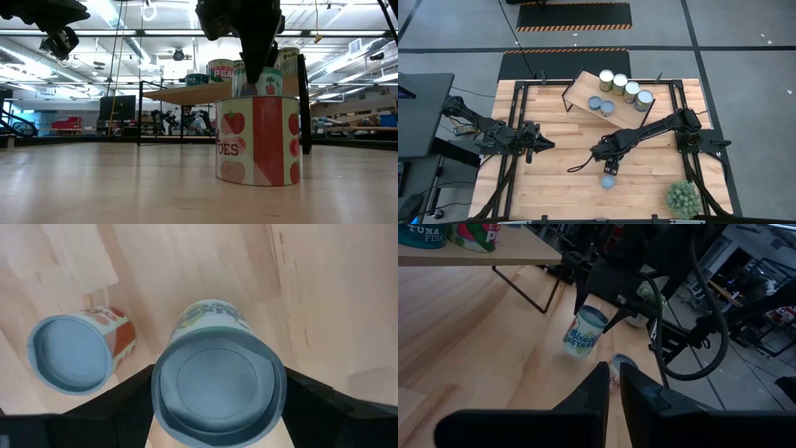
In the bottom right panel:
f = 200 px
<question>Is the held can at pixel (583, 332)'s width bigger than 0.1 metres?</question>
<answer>No.</answer>
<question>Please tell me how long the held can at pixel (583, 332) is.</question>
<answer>0.103 metres.</answer>
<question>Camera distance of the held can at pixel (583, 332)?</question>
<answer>0.366 metres.</answer>
